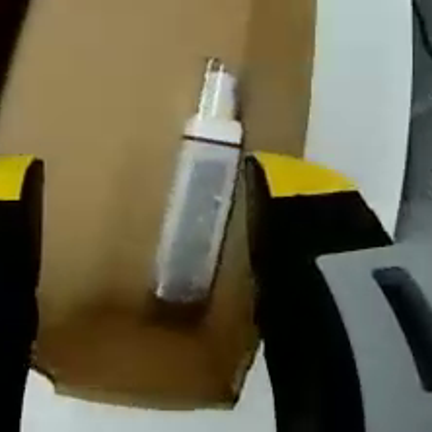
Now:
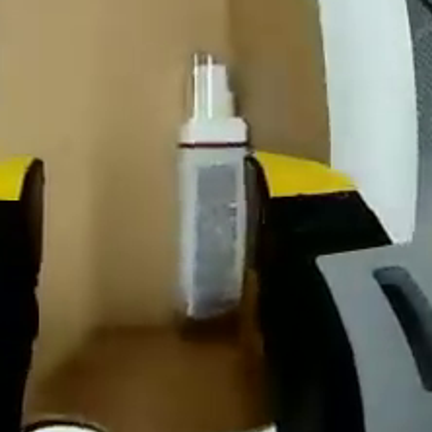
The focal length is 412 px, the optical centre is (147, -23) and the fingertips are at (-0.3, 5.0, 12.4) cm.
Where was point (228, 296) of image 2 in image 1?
[198, 284]
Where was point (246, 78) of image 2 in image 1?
[249, 87]
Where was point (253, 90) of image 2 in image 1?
[253, 98]
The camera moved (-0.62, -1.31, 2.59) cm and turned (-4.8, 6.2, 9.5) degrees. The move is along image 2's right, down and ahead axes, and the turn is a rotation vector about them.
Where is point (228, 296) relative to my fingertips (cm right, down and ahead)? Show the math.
Same point in image 1: (198, 284)
Lens distortion: too large to triangulate
Depth by eye ≈ 13.2 cm
Right of the camera ≈ 3.4 cm
Down from the camera ≈ 13.4 cm
From the fingertips = (right, down, depth) - fingertips = (3.4, 13.4, 13.2) - (-0.3, 5.0, 12.4) = (3.7, 8.4, 0.8) cm
Would the fingertips close on that exact spot? no
